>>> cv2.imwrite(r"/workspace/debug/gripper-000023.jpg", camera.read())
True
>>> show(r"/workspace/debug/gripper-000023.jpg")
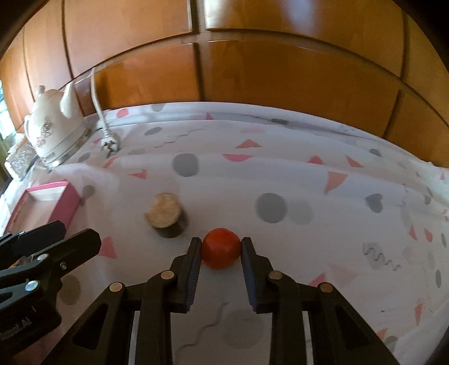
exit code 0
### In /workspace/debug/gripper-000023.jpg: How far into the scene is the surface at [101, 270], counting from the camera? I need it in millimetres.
116 mm

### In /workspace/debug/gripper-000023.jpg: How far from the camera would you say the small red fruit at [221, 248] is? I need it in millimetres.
109 mm

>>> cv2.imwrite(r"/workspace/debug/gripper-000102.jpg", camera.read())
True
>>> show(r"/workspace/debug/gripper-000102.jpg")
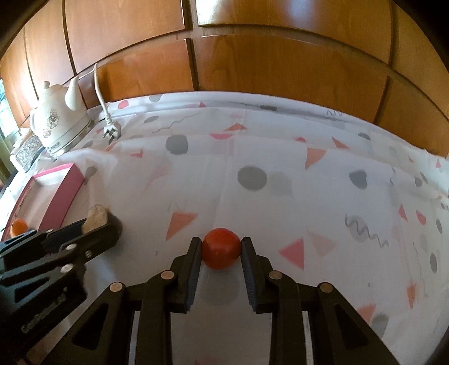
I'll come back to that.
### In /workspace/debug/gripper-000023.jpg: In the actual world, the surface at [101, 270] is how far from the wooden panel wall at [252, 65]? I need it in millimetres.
339 mm

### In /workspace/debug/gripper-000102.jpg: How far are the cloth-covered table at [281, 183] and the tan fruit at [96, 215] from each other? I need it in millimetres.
180 mm

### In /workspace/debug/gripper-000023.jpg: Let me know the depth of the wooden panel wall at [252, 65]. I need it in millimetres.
220 mm

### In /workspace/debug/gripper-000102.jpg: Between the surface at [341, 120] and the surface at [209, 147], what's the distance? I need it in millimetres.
255 mm

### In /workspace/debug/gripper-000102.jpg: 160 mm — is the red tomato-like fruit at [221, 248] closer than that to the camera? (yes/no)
yes

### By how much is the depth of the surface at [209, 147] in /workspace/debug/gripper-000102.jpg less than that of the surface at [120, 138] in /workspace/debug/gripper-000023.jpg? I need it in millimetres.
73 mm

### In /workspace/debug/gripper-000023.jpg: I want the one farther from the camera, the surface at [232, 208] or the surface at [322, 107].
the surface at [322, 107]

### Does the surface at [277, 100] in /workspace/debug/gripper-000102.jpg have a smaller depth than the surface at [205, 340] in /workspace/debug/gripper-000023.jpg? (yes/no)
no

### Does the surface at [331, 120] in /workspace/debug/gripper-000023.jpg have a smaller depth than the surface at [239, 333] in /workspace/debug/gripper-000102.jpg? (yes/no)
no

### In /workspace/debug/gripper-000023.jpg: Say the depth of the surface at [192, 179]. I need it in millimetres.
183 mm

